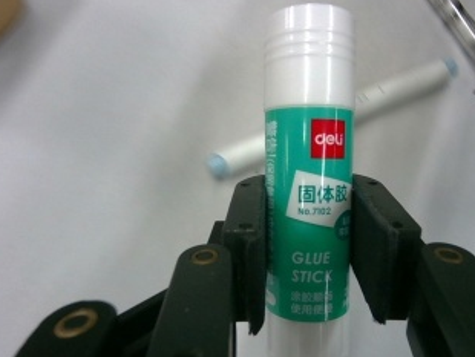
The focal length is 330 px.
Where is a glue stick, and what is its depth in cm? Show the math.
Position in the image: (308, 42)
Edges: (267, 183), (350, 183)
Size in the image = 350 - 267 = 83 px
Actual size ≈ 1.9 cm
Depth = focal length * actual size / size in the image = 330 * 1.9 / 83 = 7.6 cm
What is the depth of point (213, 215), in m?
0.15
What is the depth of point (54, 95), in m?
0.16
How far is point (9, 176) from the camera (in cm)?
14.8
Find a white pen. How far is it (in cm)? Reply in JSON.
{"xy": [412, 83], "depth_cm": 17.4}
